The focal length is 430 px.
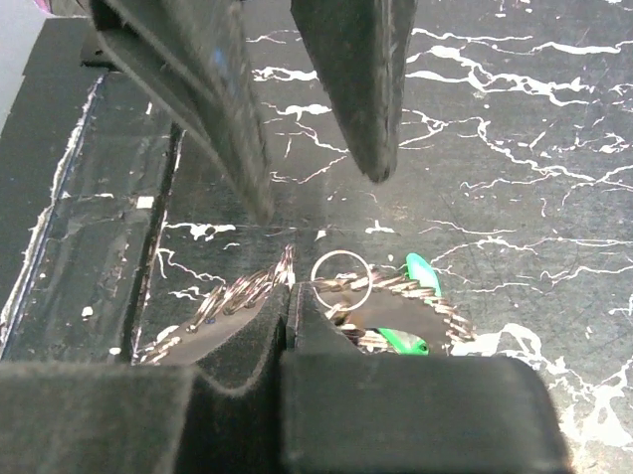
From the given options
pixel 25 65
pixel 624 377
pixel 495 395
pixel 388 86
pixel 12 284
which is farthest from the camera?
pixel 25 65

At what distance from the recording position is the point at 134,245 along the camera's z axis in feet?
0.85

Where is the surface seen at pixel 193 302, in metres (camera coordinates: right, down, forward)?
(-0.069, 0.037, 0.240)

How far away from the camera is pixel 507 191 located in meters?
0.27

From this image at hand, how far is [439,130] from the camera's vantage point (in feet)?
0.95

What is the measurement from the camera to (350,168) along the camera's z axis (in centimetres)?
27.8

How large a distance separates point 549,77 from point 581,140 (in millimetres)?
58

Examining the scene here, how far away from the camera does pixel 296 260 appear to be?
0.25 meters

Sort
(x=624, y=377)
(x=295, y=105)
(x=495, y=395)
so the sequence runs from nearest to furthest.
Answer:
(x=495, y=395) → (x=624, y=377) → (x=295, y=105)

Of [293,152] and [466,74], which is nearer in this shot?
[293,152]

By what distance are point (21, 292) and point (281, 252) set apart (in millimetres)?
150

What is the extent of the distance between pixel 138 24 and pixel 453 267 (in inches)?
7.74

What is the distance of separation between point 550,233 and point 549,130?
0.257ft

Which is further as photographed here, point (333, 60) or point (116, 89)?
point (116, 89)

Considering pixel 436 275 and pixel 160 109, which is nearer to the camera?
pixel 436 275

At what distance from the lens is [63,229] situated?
0.26 meters

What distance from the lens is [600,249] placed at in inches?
9.81

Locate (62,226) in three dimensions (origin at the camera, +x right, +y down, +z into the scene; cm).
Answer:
(-15.7, -0.7, 26.4)

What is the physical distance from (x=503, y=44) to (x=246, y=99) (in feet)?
0.96

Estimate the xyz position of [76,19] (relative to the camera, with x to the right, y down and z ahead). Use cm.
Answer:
(-19.5, -17.7, 34.8)

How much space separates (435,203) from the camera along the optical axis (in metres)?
0.27

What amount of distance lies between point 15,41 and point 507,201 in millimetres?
387

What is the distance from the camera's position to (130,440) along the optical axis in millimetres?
30
